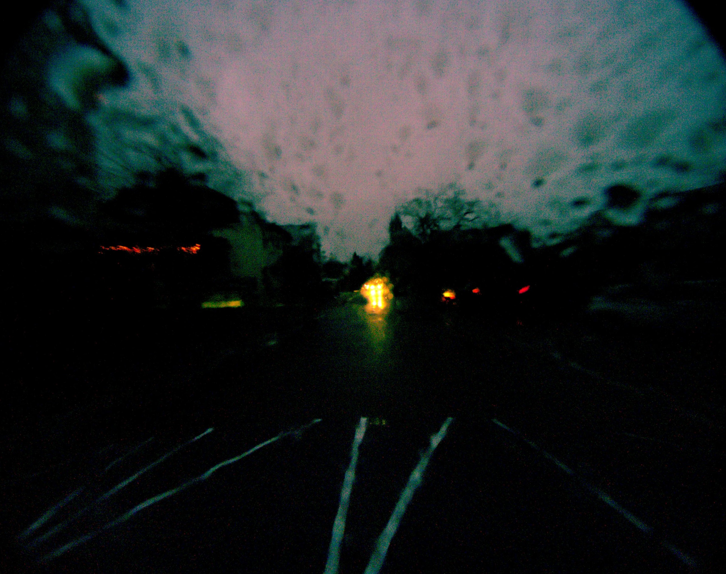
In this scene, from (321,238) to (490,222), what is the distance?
16.1 m

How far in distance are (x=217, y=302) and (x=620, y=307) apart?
17731 millimetres

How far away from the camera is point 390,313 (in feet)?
46.4

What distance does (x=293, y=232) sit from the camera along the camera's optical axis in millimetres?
37751

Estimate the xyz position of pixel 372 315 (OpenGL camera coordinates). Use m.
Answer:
(0.44, -1.36, -13.77)

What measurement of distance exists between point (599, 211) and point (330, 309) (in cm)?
3464

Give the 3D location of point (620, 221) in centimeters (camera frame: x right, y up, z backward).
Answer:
(2717, 723, -2704)

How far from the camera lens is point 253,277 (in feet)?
62.0

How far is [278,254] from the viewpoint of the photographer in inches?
968

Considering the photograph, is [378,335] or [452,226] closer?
[378,335]

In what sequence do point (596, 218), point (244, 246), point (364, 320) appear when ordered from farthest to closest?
point (596, 218)
point (244, 246)
point (364, 320)

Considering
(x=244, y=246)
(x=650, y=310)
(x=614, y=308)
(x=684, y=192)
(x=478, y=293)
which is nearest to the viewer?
(x=650, y=310)

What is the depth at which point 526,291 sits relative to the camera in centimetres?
1631

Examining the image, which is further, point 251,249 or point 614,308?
point 251,249

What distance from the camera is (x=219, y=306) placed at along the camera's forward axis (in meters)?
15.1

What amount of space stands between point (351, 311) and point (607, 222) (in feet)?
104

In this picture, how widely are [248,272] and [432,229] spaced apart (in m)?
19.8

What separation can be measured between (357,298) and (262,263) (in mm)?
13094

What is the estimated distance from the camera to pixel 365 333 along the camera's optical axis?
28.8 ft

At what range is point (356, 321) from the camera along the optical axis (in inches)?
470

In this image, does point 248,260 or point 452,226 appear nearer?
point 248,260

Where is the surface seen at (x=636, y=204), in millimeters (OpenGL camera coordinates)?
(28642, 8967, -26839)

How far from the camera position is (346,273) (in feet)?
200
